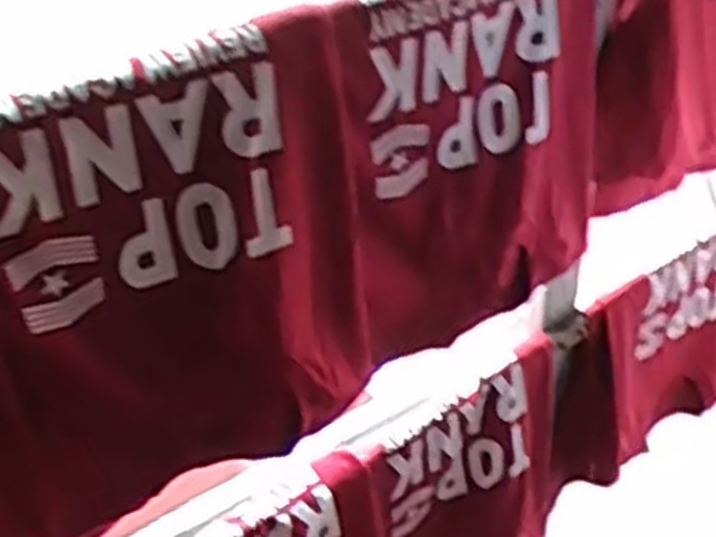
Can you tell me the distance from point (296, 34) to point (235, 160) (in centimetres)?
10.6

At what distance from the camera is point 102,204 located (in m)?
0.717

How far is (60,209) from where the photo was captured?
70.1 cm

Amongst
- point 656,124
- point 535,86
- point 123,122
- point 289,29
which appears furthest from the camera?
point 656,124

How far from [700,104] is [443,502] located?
579 mm

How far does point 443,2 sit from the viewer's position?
0.878 m

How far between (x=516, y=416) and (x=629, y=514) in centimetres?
54.3

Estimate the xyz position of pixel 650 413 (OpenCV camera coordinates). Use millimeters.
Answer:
(476, 235, 1614)

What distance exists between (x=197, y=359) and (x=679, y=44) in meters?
0.672

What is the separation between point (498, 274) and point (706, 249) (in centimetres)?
59.3

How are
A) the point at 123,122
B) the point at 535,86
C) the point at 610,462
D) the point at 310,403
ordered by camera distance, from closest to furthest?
the point at 123,122 → the point at 310,403 → the point at 535,86 → the point at 610,462

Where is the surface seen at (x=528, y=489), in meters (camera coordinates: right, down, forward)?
(0.222, 0.288, 1.295)

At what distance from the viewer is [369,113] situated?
89.3cm

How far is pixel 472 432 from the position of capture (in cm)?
121.2

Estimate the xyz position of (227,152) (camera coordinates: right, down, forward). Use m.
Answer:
(-0.097, -0.087, 0.750)

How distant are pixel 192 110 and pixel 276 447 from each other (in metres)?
0.307

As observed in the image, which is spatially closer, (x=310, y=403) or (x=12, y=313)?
(x=12, y=313)

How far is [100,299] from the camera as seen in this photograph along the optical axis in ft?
2.442

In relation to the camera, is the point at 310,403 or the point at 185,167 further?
the point at 310,403

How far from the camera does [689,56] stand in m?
1.159

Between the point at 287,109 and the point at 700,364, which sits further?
the point at 700,364

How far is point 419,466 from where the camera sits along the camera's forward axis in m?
1.154

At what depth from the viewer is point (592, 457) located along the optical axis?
1.436m
